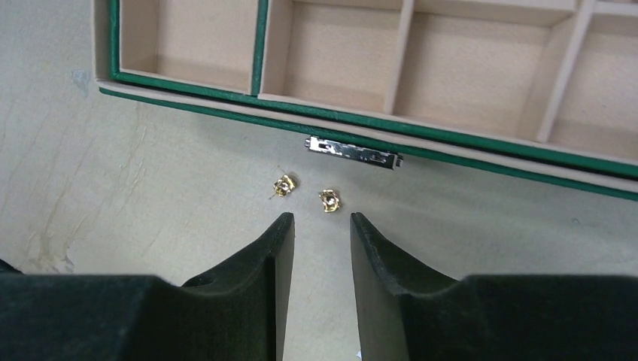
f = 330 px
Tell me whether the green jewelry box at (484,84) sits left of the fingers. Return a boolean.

False

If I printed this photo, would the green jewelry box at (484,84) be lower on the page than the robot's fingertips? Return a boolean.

False.

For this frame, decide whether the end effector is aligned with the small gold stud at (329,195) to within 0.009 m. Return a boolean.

False

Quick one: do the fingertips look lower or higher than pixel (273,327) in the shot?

Higher.

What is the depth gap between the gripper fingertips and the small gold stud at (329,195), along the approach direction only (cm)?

2.8 cm.

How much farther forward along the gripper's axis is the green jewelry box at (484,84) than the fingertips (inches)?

0.7 in.

